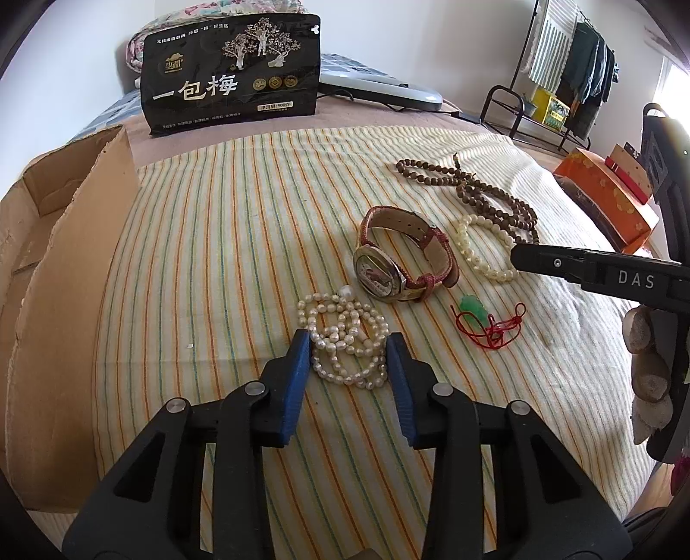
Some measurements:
Which object lies further away from the lens, the black snack bag at (233, 73) or point (293, 101)? Answer: My answer is point (293, 101).
Which is further into the scene, the striped cloth at (215, 216) or point (503, 335)? Answer: The striped cloth at (215, 216), I'd say.
Tell me how far it is between the black snack bag at (233, 73) and point (503, 335). Roughly is fine. Answer: About 38 cm.
Judging by depth only, is point (550, 323) nearer to the viewer than point (195, 419)? Answer: nope
Give me the range from the camera to point (406, 243). Roughly is fine. Answer: The depth is 17 cm.
How far off is the striped cloth at (215, 216) from point (406, 243)? Roughly is fine. Answer: It's about 13 cm.
